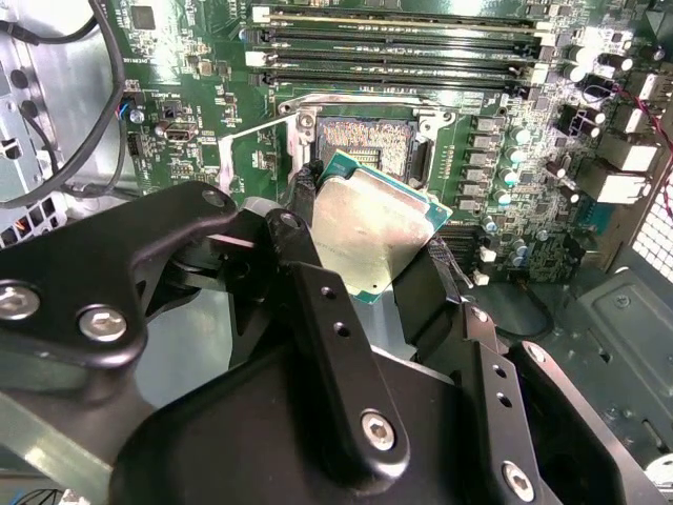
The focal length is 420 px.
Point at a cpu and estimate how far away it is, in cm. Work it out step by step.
Position in the image: (370, 230)
Opposite edges: (315, 194), (413, 259)
Span in pixels = sqrt((413 - 315)^2 + (259 - 194)^2) = 118 px
Actual span ≈ 4.0 cm
Distance from the camera = focal length * actual span / span in pixels = 420 * 4.0 / 118 = 14.2 cm
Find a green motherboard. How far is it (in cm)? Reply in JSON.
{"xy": [190, 63], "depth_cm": 22.7}
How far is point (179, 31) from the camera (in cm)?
21.9
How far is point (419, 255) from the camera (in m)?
0.14
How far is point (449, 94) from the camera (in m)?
0.24
